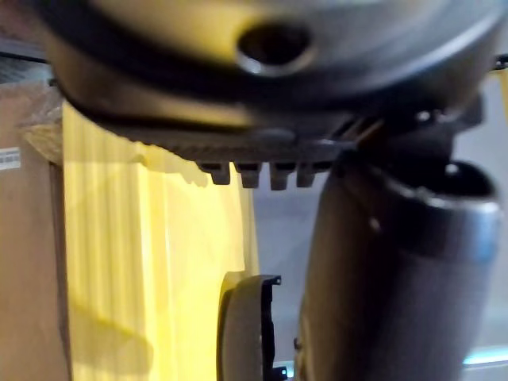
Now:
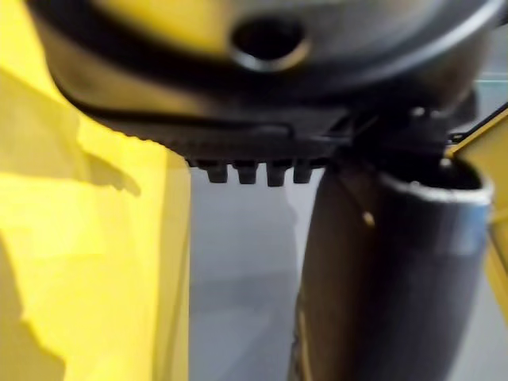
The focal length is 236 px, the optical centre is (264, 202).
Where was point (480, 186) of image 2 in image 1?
on the gripper
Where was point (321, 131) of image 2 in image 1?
on the gripper
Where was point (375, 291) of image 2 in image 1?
on the gripper
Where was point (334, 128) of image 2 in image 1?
on the gripper
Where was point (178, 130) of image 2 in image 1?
on the gripper
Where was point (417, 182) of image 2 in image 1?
on the gripper
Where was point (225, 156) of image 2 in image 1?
on the gripper
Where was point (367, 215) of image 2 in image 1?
on the gripper
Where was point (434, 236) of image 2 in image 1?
on the gripper
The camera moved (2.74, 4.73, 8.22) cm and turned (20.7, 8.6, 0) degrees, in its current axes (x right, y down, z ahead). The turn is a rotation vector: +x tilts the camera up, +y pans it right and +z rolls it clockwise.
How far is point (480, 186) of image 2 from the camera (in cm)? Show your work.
Match in image 1: it moves with the camera, so can't triangulate
Depth ≈ 4.3 cm
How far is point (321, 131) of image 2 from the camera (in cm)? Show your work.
Match in image 1: it moves with the camera, so can't triangulate
Depth ≈ 5.6 cm
